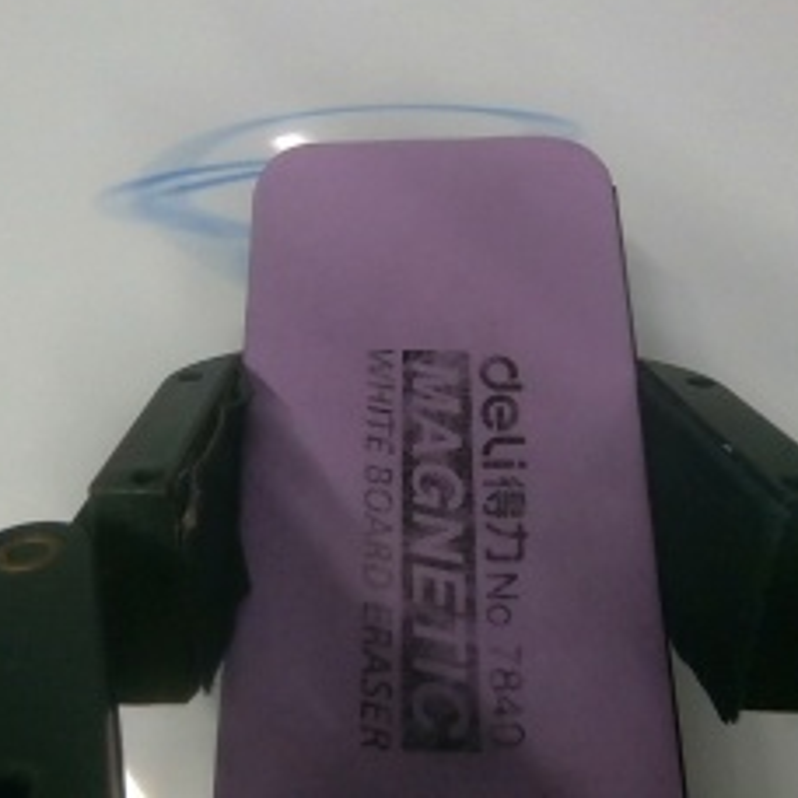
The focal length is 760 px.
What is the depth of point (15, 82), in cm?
15.3
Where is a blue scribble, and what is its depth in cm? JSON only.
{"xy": [162, 197], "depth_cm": 14.1}
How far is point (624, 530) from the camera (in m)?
0.08
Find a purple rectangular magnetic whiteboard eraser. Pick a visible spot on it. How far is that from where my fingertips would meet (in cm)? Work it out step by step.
Where the fingertips would meet: at (419, 421), depth ≈ 11.2 cm
Purple rectangular magnetic whiteboard eraser: at (449, 663), depth ≈ 7.6 cm
Ahead = object depth − fingertip depth = 7.6 − 11.2 = -3.6 cm
Right of the fingertips ≈ 0.0 cm
Down from the fingertips ≈ 2.2 cm
Straight-line distance = √(ahead² + right² + down²) = √((-3.6)² + 0.0² + 2.2²) = 4.2 cm
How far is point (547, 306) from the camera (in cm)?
8.7
